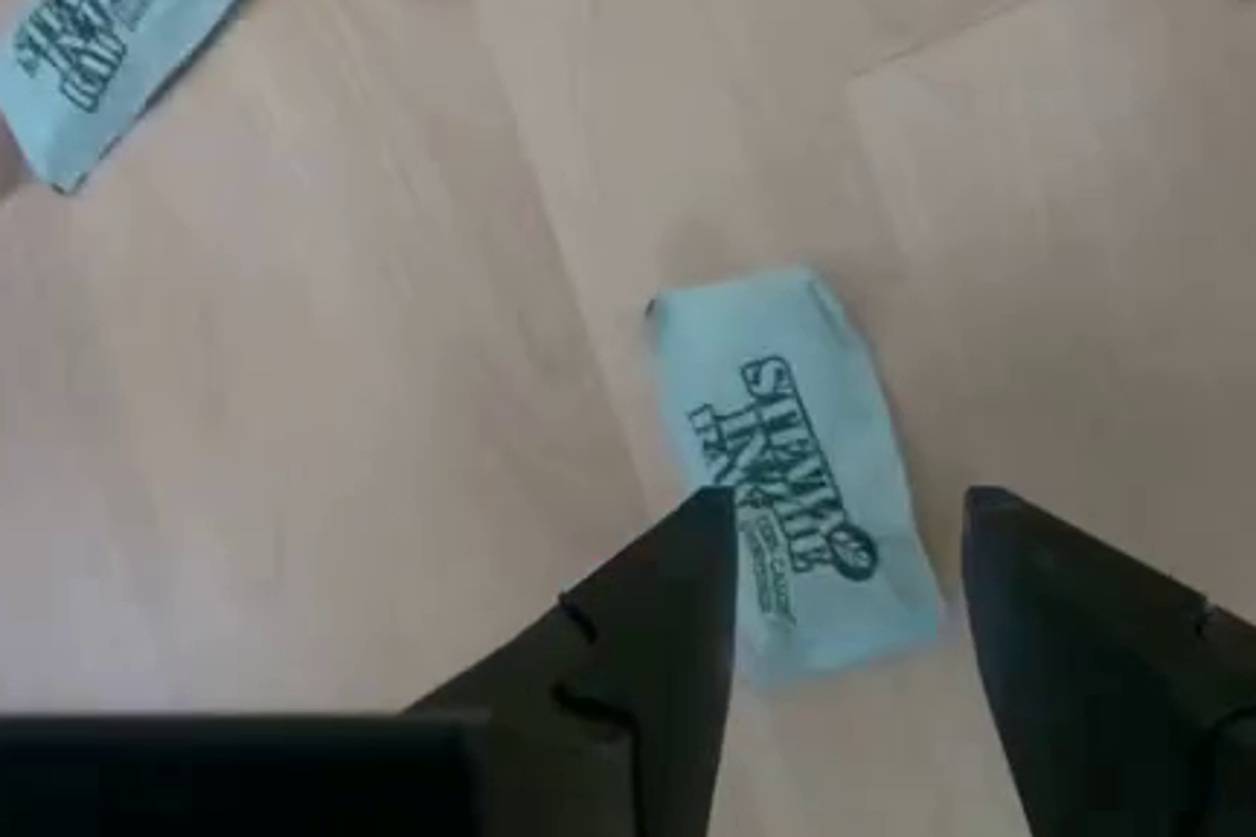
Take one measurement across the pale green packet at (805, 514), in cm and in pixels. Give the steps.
Actual size ≈ 5.6 cm
Opposite edges: (734, 281), (852, 665)
Size in pixels = √((852 - 734)² + (665 - 281)²) = 402 px
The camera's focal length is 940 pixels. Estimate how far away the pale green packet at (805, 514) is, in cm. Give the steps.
Depth = focal length · actual size / size in pixels = 940 · 5.6 / 402 = 13.1 cm
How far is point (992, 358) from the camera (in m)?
0.12
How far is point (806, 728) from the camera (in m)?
0.14
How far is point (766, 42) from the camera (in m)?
0.13
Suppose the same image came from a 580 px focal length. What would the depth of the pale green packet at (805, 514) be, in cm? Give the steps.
Depth = focal length · actual size / size in pixels = 580 · 5.6 / 402 = 8.1 cm
